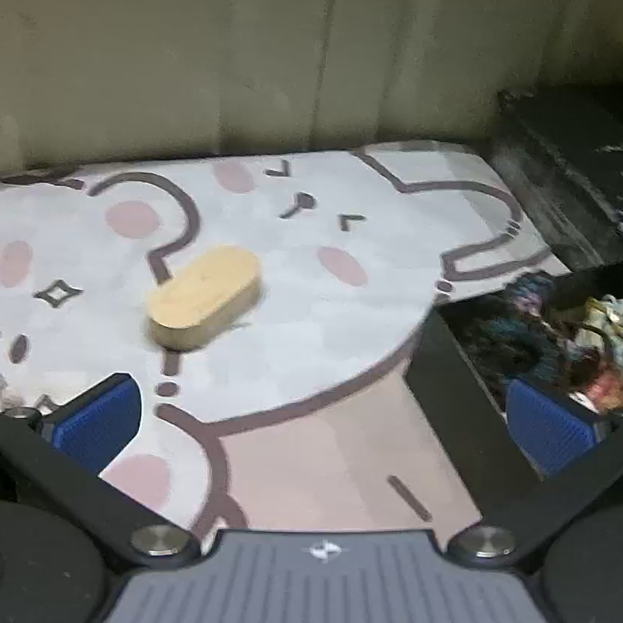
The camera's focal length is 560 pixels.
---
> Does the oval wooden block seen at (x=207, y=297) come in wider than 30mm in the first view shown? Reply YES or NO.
YES
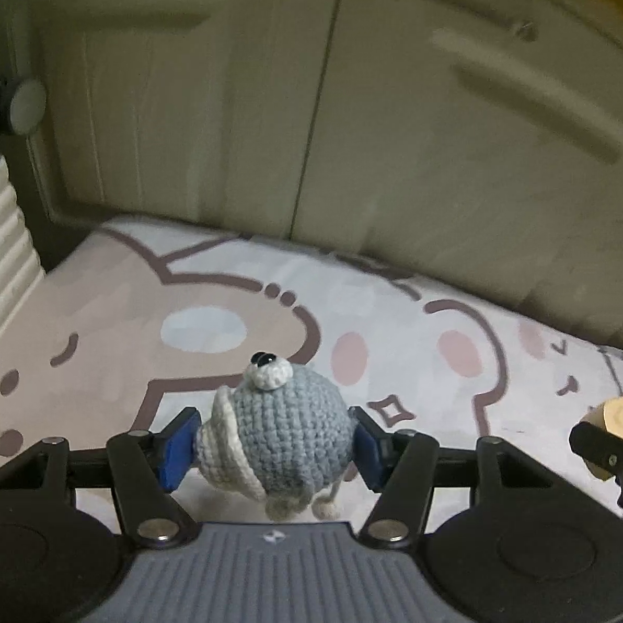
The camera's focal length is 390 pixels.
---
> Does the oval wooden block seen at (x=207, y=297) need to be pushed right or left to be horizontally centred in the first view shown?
right
